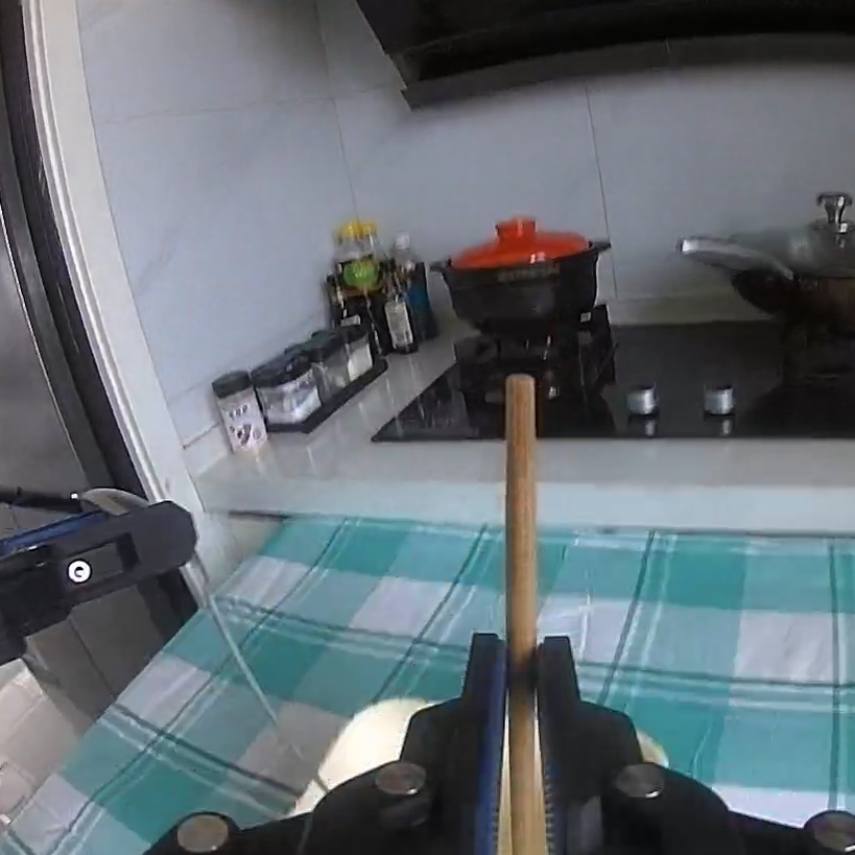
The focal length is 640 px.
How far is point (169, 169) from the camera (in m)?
0.72
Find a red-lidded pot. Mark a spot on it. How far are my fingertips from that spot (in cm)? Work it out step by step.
Where the fingertips would meet: pixel (521, 658), depth ≈ 12.9 cm
Red-lidded pot: pixel (530, 280), depth ≈ 78.4 cm
Forward = object depth − fingertip depth = 78.4 − 12.9 = 65.5 cm
Right of the fingertips ≈ 1.8 cm
Down from the fingertips ≈ -29.1 cm
Straight-line distance = √(forward² + right² + down²) = √(65.5² + 1.8² + (-29.1)²) = 71.7 cm
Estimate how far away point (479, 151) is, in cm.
103.5
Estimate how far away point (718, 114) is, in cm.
88.4
